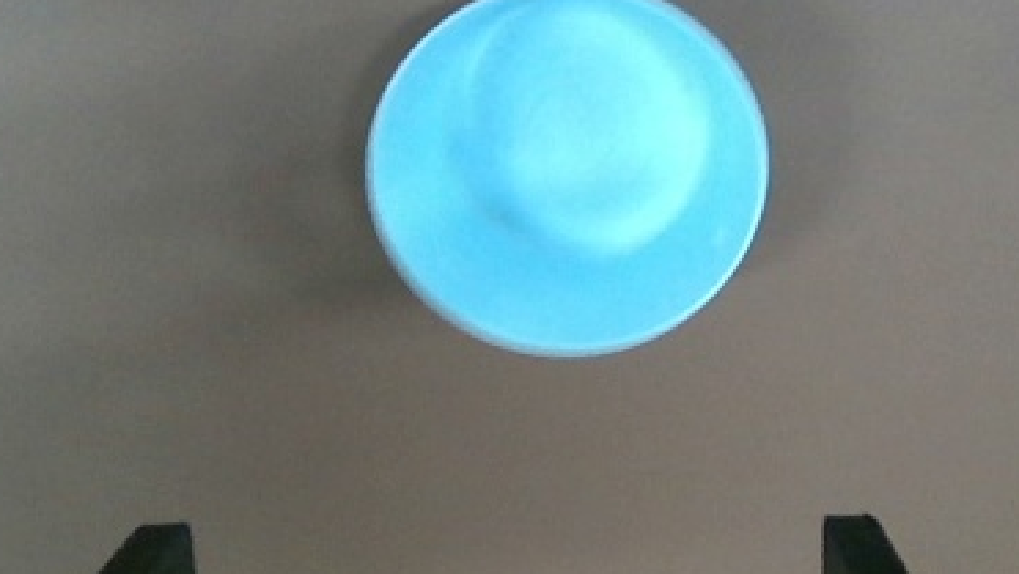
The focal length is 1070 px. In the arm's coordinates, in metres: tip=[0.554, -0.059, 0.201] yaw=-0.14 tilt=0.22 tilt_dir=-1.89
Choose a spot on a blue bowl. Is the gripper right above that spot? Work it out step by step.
Blue bowl: pixel (564, 146)
Going straight down, the gripper lands at: (566, 129)
Error right in the image ≈ -0.001 m
Error up in the image ≈ -0.006 m
Image right, in the arm's axes = (cos(yaw), sin(yaw)) = (cos(-0.14), sin(-0.14)) = (0.990, -0.140)
Image up, in the arm's axes = (-sin(yaw), cos(yaw)) = (0.140, 0.990)
Move = error right · image right + error up · image up = -0.001 · (0.990, -0.140) + (-0.006) · (0.140, 0.990) = (-0.002, -0.006) m
Target = tip + move = (0.554, -0.059) + (-0.002, -0.006) = (0.552, -0.065) m
Length of the move = √((-0.002)² + (-0.006)²) = 0.006 m
Lined up (within 0.02 m)? 0.006 < 0.02, so yes
